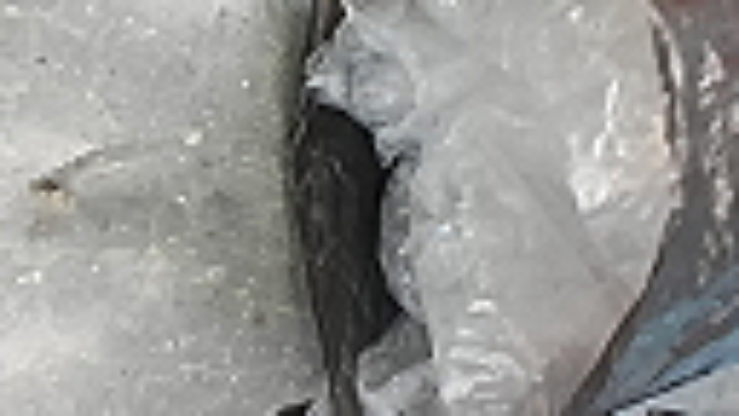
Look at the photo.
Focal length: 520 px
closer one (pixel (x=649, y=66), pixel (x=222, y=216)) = pixel (x=649, y=66)
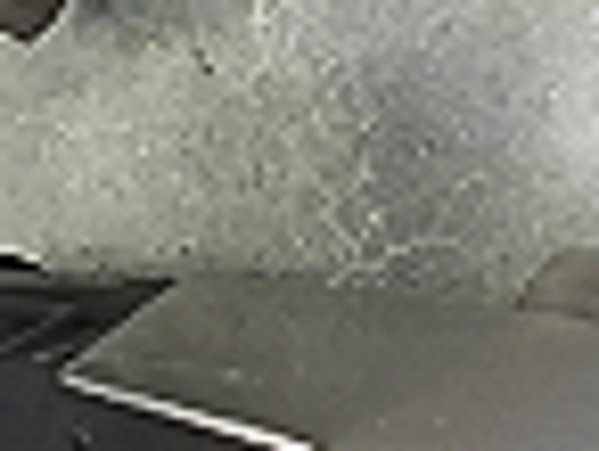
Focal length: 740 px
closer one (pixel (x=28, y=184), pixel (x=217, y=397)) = pixel (x=217, y=397)
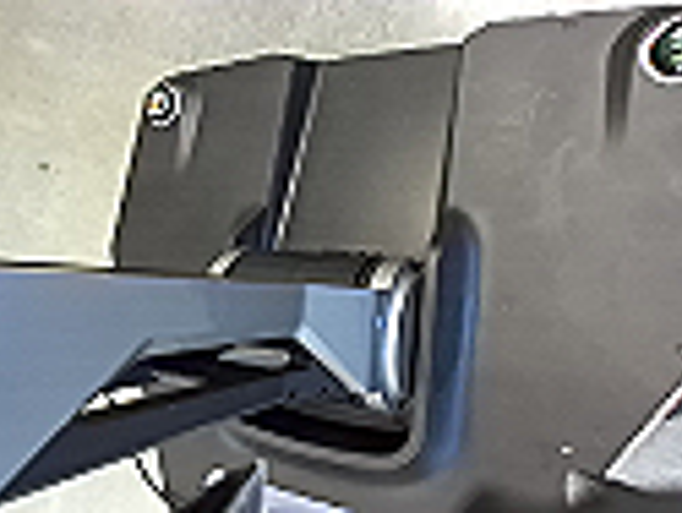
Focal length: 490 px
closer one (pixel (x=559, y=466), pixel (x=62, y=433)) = pixel (x=62, y=433)
